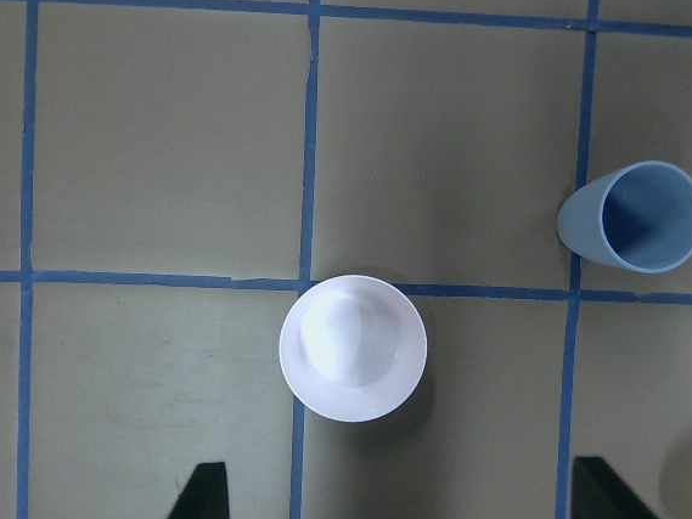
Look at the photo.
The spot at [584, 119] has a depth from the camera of 19.3 in.
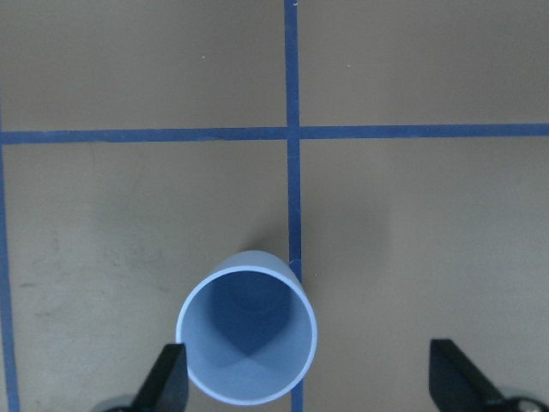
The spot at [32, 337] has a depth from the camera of 12.9 in.
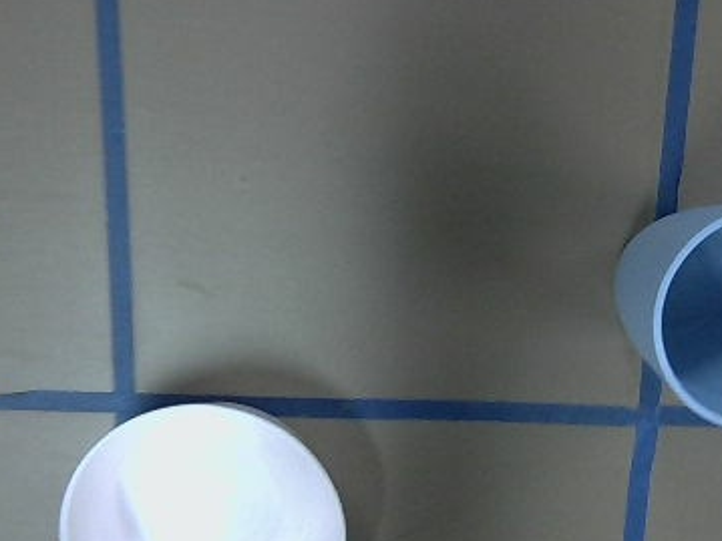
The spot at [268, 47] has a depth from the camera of 16.2 in.
